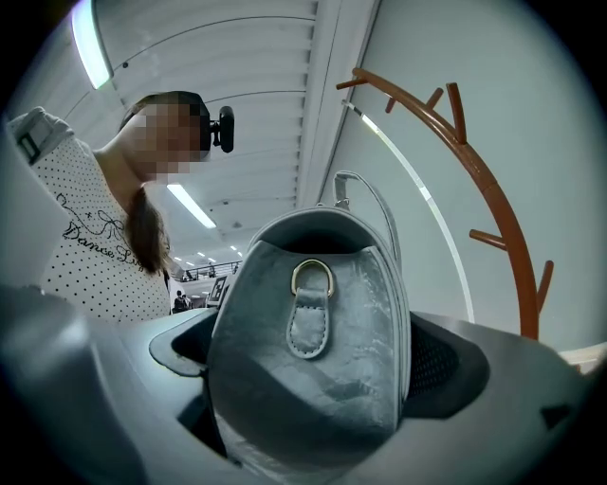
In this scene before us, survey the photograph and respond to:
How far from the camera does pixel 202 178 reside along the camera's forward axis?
1.678m

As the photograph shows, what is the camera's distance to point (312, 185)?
2.067 metres

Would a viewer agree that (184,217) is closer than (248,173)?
No

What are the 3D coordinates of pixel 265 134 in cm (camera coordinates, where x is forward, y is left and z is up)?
(142.3, 46.1, 125.7)

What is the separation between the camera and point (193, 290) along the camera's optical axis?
515.1cm

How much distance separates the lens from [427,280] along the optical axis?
672 millimetres

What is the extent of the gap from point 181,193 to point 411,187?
2238 mm

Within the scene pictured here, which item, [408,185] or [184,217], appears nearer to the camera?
[408,185]

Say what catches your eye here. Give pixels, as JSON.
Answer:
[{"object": "gold ring", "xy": [312, 280]}]

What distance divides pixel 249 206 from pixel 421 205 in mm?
2563

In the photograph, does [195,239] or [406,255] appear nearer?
[406,255]

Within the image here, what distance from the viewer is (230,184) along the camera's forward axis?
1.947 m

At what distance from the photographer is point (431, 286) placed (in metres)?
0.645

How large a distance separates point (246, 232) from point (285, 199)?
1429 mm

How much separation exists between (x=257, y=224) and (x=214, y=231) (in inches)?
38.65

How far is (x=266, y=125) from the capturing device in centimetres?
132.0

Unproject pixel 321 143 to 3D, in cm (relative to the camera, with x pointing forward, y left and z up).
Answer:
(142.6, -18.8, 111.1)

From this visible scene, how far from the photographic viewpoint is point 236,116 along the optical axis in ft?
3.684
